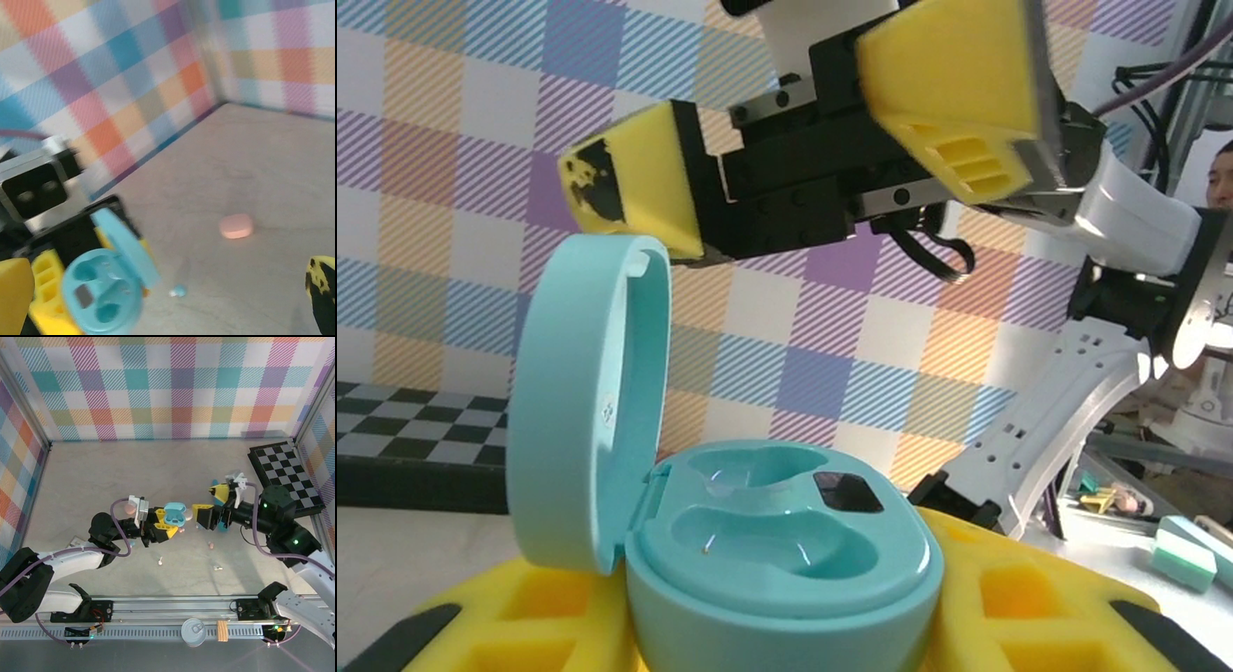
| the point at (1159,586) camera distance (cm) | 64.1 |
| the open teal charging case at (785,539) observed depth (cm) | 7.3 |
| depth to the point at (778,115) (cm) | 21.0 |
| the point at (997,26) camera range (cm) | 10.6 |
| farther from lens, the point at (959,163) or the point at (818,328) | point at (818,328) |
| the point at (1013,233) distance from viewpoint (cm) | 68.5 |
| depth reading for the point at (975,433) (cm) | 74.9 |
